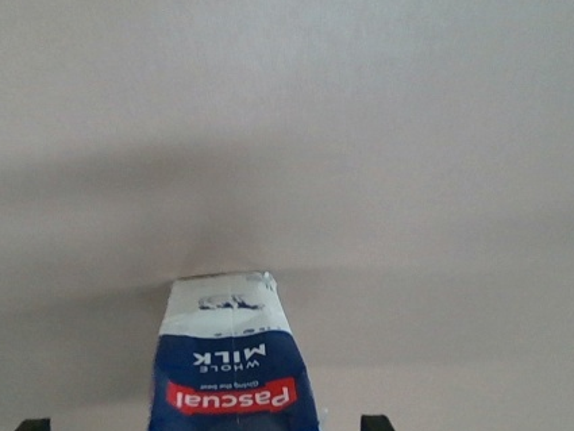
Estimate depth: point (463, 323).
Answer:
Approx. 40.1 centimeters
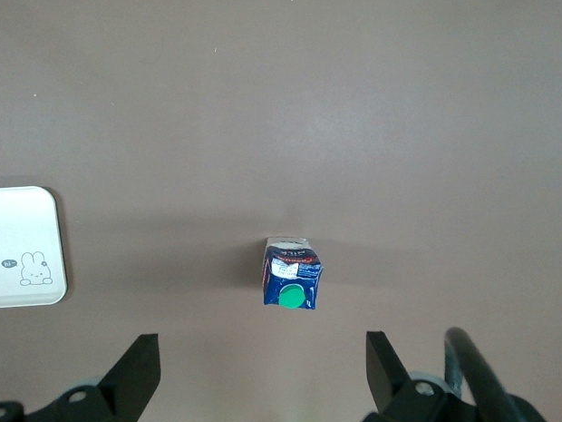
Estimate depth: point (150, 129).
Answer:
Approx. 62.1 centimeters
